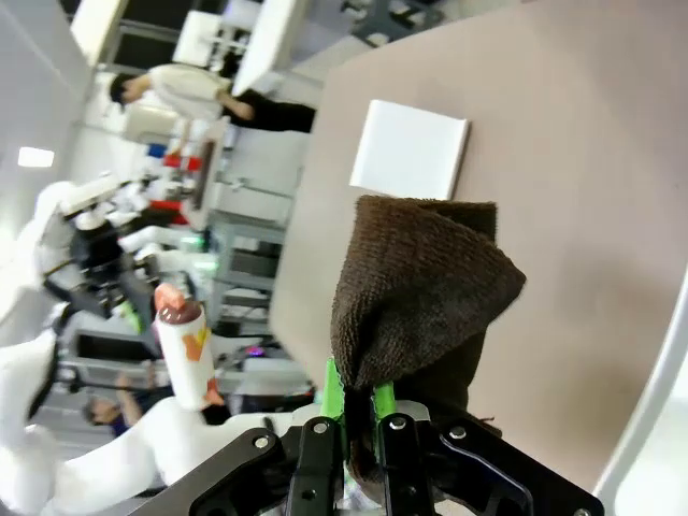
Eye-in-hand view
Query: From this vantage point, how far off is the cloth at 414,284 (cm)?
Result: Around 12.7 centimeters.
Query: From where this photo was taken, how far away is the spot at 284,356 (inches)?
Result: Around 91.4 inches.
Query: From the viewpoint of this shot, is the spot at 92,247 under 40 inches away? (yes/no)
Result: Yes.
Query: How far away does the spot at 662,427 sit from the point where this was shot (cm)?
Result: Around 19.6 centimeters.
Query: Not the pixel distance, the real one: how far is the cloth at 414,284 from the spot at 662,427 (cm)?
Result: Around 24.2 centimeters.
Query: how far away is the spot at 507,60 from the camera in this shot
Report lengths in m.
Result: Around 0.379 meters.
